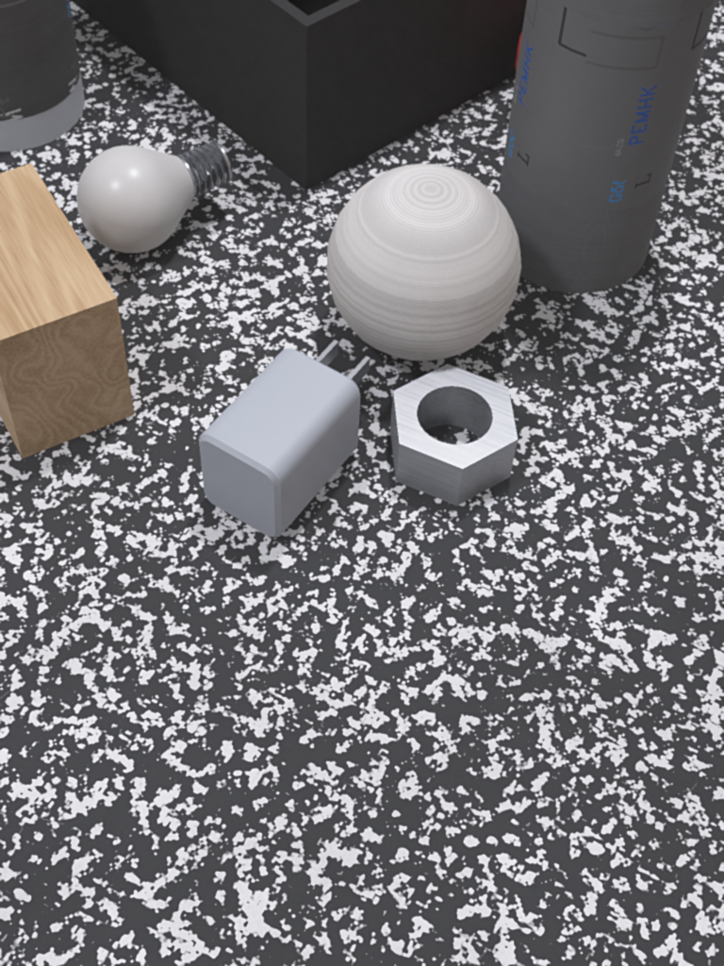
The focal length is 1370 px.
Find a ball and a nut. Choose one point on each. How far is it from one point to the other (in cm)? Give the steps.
Ball: at (423, 262), depth ≈ 43.7 cm
Nut: at (460, 408), depth ≈ 46.3 cm
Offset across the image ≈ 4.7 cm
Depth offset = 46.3 - 43.7 = 2.6 cm
Total distance = sqrt(offset across the image^2 + depth offset^2) = sqrt(4.7^2 + 2.6^2) = 5.4 cm
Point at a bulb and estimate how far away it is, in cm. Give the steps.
Position in the image: (145, 192)
Edges: (152, 150), (157, 245)
Size in the image = sqrt((157 - 152)^2 + (245 - 150)^2) = 95 px
Real size ≈ 3.4 cm
Distance from the camera = focal length * real size / size in the image = 1370 * 3.4 / 95 = 49.0 cm
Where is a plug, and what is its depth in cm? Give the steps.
Position in the image: (282, 439)
Edges: (220, 508), (338, 372)
Size in the image = sqrt((338 - 220)^2 + (508 - 372)^2) = 180 px
Real size ≈ 5.8 cm
Distance from the camera = focal length * real size / size in the image = 1370 * 5.8 / 180 = 44.1 cm
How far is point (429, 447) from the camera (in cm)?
43.9
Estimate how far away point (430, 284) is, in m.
0.44
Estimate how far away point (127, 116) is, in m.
0.56
